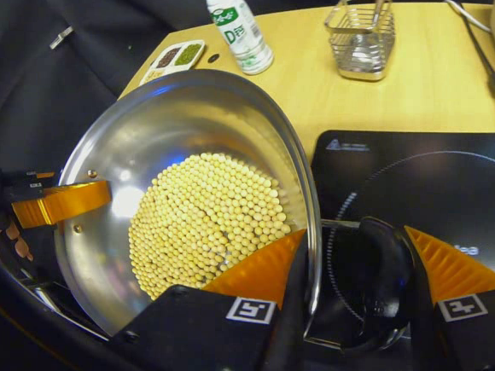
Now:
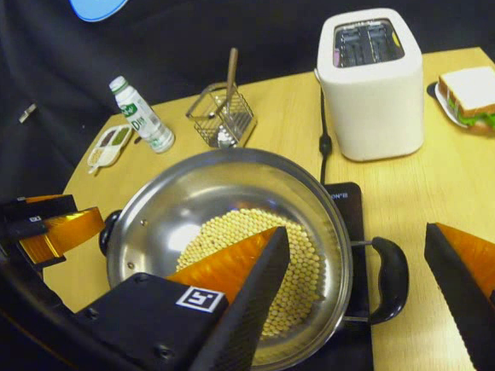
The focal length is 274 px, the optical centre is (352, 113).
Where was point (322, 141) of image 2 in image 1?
out of view
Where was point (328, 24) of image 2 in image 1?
out of view
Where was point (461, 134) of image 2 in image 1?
out of view
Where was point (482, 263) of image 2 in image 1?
on the gripper
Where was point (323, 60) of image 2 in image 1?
out of view
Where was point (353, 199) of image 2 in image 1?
out of view
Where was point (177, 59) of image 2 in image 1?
out of view
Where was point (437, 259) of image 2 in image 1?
on the gripper
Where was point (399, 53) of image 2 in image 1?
out of view
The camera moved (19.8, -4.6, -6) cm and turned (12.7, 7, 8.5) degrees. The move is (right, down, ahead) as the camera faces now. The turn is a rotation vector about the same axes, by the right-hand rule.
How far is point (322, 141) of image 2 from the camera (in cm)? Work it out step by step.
Match in image 1: out of view, so can't triangulate
Depth ≈ 42.6 cm
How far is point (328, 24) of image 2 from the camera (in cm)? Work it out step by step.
Match in image 1: out of view, so can't triangulate
Depth ≈ 43.9 cm
